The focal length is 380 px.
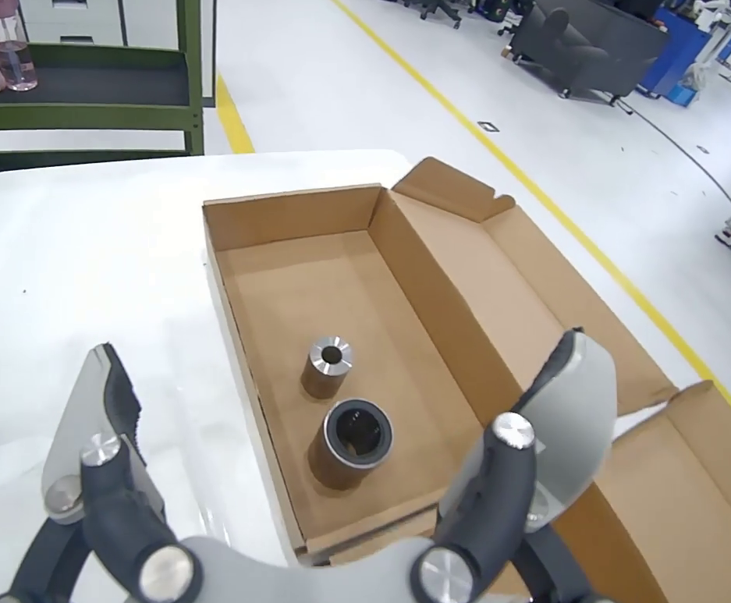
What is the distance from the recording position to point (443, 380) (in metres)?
0.383

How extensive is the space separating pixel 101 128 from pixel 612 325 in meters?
1.036

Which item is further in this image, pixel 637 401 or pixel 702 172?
pixel 702 172

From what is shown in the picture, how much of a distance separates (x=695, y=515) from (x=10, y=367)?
619mm

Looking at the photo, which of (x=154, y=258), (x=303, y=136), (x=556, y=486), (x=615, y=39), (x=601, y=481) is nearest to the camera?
(x=556, y=486)

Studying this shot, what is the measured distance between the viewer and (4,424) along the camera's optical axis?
0.256 meters

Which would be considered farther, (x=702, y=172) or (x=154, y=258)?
(x=702, y=172)

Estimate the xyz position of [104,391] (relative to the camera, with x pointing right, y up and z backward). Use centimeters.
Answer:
(-6.7, -2.3, -8.8)

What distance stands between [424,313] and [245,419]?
0.217m

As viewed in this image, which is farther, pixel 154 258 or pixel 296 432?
pixel 154 258

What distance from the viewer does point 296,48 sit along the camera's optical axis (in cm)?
234.6

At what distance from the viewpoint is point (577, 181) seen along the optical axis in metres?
2.242

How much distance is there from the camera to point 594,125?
115.91 inches

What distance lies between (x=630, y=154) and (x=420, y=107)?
5.400ft

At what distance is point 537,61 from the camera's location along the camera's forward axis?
10.655 feet

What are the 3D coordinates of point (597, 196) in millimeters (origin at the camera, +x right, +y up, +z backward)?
(1302, 595, -2205)

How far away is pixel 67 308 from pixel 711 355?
2.188 meters

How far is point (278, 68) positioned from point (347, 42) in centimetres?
80.0

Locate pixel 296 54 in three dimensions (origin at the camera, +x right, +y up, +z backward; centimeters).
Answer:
(-43.2, 152.5, -228.9)

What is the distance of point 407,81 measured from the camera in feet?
8.097

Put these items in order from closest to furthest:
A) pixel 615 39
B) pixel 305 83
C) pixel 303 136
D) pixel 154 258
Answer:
pixel 154 258 → pixel 303 136 → pixel 305 83 → pixel 615 39

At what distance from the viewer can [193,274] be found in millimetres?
391

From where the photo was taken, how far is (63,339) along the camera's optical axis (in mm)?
311
